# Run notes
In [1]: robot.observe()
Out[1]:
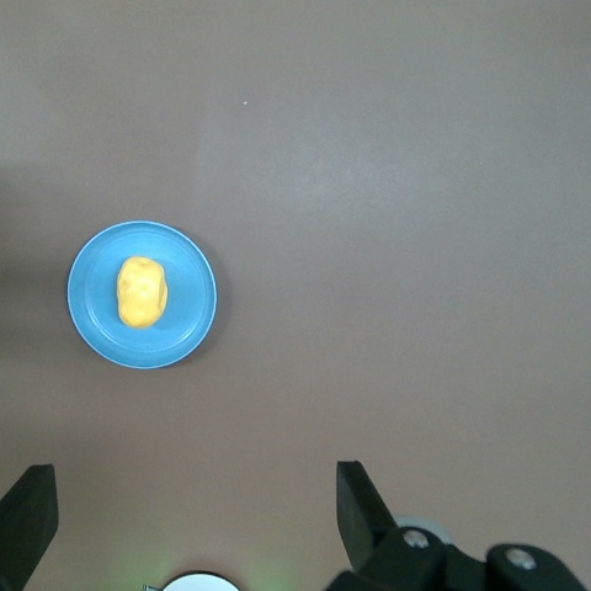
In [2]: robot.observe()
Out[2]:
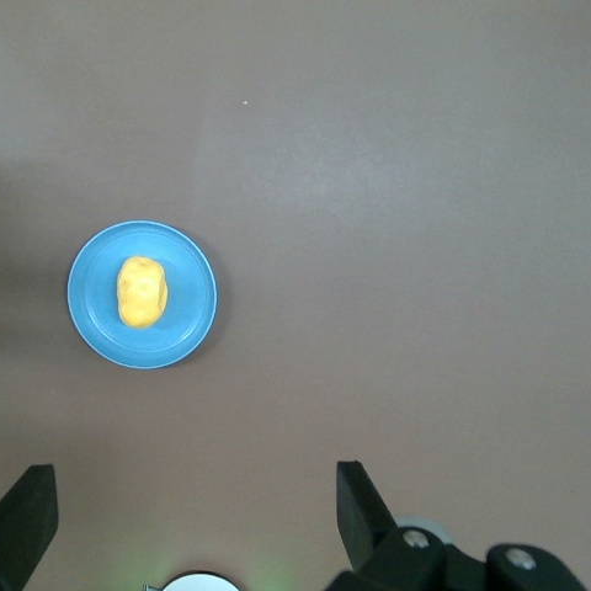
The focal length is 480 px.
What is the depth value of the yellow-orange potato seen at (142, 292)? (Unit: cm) 59.3
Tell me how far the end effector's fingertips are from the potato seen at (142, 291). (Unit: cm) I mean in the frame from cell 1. 44.5
